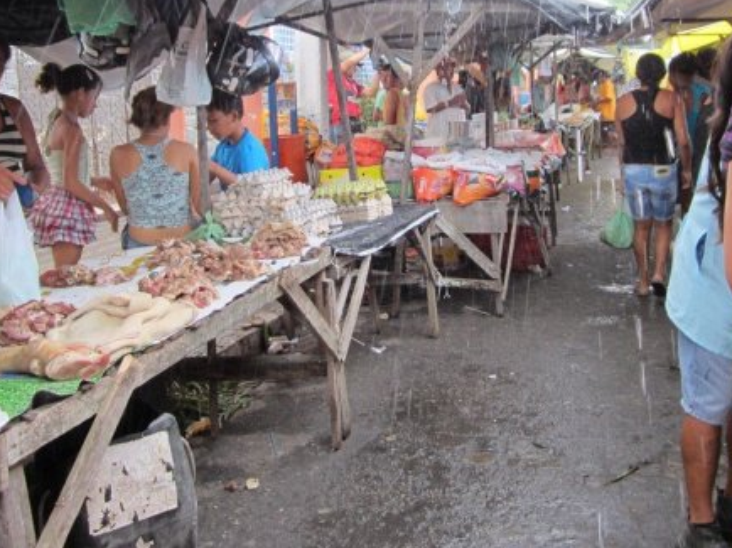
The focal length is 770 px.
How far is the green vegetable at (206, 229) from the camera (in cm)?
454.3
